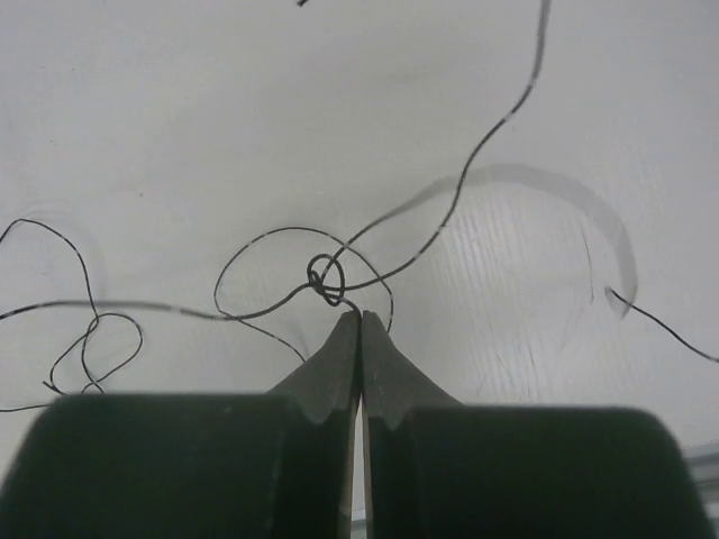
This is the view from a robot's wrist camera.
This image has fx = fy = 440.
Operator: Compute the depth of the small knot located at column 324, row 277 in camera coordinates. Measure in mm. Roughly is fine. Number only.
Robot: 323
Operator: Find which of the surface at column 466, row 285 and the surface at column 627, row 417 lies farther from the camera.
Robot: surface at column 466, row 285
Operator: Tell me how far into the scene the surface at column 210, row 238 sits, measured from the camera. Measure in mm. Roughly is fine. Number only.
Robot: 330
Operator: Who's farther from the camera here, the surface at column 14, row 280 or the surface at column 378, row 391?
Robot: surface at column 14, row 280
